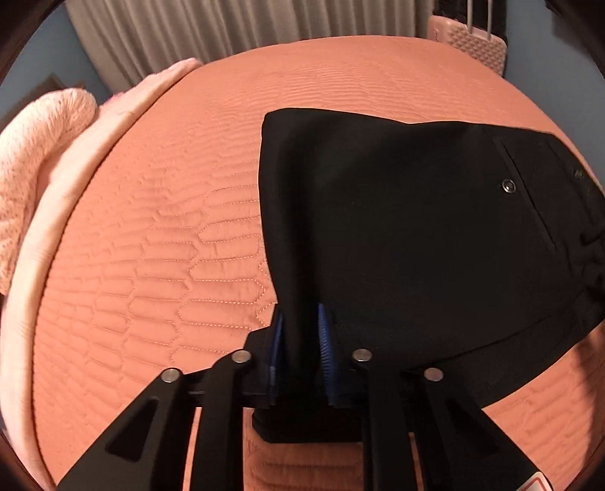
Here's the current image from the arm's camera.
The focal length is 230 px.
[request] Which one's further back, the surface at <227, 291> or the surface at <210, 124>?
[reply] the surface at <210, 124>
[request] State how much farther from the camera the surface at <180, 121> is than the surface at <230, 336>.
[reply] roughly 7.9 inches
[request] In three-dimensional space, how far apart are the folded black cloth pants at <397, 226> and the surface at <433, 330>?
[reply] roughly 3.0 inches
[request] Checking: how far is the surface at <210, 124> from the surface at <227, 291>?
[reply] roughly 11.3 inches
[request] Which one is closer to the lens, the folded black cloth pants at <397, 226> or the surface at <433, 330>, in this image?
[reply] the surface at <433, 330>
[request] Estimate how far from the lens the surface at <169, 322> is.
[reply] roughly 6.3 inches
